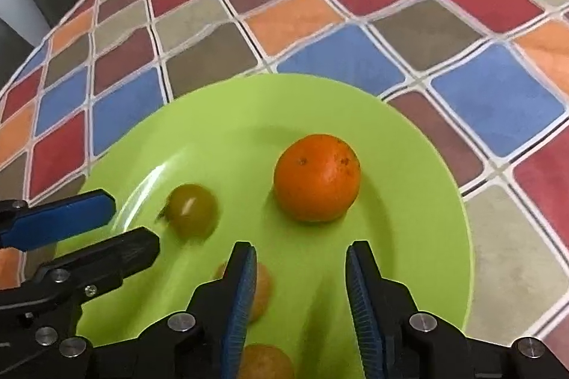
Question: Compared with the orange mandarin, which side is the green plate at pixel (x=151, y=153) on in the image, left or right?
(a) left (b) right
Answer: (a)

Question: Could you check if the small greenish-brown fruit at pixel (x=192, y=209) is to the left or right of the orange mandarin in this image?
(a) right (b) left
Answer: (b)

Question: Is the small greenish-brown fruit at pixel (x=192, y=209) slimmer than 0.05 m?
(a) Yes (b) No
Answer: (a)

